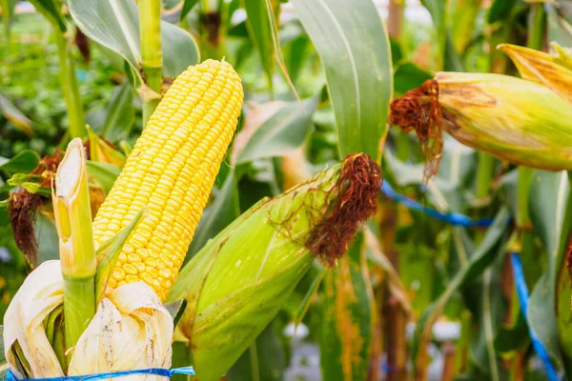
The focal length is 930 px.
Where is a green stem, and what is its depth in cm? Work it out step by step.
Pixel: (74, 243)
Edges: (69, 361), (72, 140)
Apparent size = √((72 − 69)² + (361 − 140)²) = 221 px
True size ≈ 12.9 cm
Depth = focal length × true size ÷ apparent size = 930 × 12.9 ÷ 221 = 54.3 cm
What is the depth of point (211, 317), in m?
0.666
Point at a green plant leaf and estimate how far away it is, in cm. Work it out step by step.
Pixel: (458, 283)
Edges: (414, 363), (507, 210)
Apparent size = √((507 − 414)² + (363 − 210)²) = 179 px
True size ≈ 21.2 cm
Depth = focal length × true size ÷ apparent size = 930 × 21.2 ÷ 179 = 110.1 cm
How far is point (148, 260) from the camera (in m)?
0.614
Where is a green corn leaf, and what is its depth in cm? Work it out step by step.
Pixel: (112, 254)
Edges: (95, 299), (143, 208)
Apparent size = √((143 − 95)² + (299 − 208)²) = 103 px
True size ≈ 6.2 cm
Depth = focal length × true size ÷ apparent size = 930 × 6.2 ÷ 103 = 56.0 cm
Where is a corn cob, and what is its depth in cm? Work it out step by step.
Pixel: (172, 174)
Edges: (126, 283), (219, 62)
Apparent size = √((219 − 126)² + (283 − 62)²) = 240 px
True size ≈ 16.7 cm
Depth = focal length × true size ÷ apparent size = 930 × 16.7 ÷ 240 = 64.7 cm
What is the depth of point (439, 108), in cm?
72.2
